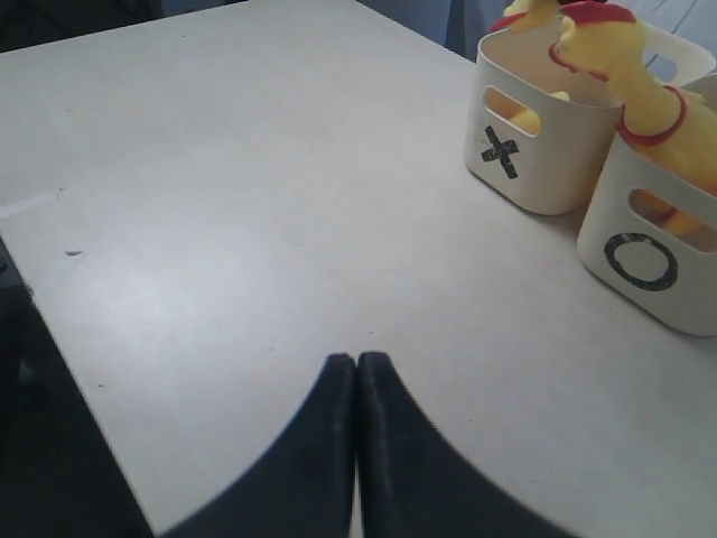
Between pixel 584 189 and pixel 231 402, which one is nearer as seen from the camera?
pixel 231 402

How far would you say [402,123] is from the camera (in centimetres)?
74.5

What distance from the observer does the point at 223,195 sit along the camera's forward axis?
2.014 ft

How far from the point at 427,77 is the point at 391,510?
0.84 m

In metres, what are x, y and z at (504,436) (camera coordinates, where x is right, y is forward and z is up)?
(0.112, 0.422, -0.145)

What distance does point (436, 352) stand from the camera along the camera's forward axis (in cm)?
47.5

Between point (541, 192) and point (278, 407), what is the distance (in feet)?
1.17

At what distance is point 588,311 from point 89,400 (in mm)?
436

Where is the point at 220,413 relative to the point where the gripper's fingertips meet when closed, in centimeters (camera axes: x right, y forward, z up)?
(-10.4, 30.3, -9.6)

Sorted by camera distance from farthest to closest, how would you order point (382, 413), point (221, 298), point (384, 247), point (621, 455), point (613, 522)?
1. point (384, 247)
2. point (221, 298)
3. point (621, 455)
4. point (613, 522)
5. point (382, 413)

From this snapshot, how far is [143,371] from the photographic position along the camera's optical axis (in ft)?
1.47

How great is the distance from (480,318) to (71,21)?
5.446 ft

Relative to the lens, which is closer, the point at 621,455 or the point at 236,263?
the point at 621,455

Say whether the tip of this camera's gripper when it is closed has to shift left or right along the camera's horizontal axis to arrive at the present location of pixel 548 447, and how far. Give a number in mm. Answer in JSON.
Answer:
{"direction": "right", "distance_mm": 144}

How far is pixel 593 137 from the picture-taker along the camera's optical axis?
1.756 ft

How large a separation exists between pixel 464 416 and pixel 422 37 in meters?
0.72

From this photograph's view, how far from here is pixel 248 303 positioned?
0.50m

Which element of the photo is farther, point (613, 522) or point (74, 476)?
point (74, 476)

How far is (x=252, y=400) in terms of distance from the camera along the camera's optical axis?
433mm

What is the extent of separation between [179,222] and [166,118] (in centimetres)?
21.1

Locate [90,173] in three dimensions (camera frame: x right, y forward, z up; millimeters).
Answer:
(-301, 629, 82)

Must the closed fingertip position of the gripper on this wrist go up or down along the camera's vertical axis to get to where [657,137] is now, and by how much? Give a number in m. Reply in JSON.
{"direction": "up", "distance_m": 0.119}

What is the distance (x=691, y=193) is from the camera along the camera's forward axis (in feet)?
1.41

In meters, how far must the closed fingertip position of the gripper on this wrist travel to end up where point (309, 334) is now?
0.37

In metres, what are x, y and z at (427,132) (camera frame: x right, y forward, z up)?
(0.094, 0.733, 0.149)

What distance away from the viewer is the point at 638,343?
19.50 inches

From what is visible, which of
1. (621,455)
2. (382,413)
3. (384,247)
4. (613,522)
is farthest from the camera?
(384,247)
